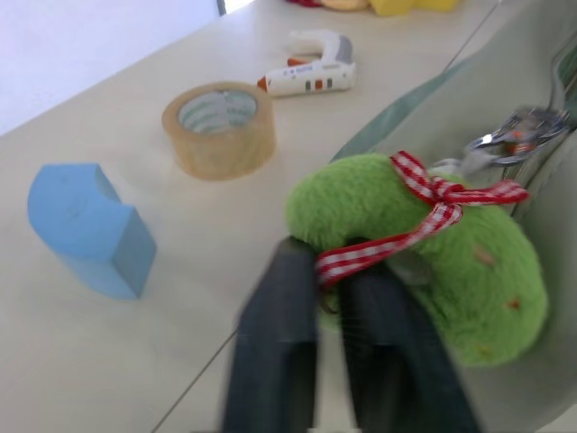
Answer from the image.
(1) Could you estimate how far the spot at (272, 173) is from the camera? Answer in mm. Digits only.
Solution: 325
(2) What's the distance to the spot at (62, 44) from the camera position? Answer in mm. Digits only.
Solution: 582
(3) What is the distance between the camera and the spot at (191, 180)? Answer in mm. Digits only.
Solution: 324
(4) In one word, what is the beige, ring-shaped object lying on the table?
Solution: Tape
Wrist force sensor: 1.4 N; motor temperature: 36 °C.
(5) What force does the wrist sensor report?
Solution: 1.4 N
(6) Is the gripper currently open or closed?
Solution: The gripper appears to be closed.
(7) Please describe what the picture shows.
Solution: A dark gripper is positioned at a green plush item with a red and white checked ribbon, which rests against a pale grey-green bag on a light table that also holds a blue block, a roll of tape and a small white object with orange parts.
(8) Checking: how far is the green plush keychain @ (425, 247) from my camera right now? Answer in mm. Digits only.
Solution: 81
